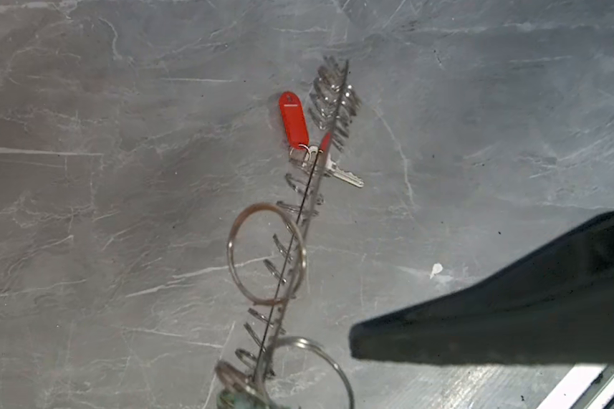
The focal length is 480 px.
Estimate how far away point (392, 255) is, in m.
0.394
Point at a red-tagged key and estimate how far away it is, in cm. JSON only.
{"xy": [292, 112], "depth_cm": 40.9}
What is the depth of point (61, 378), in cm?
38.6
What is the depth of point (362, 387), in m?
0.379
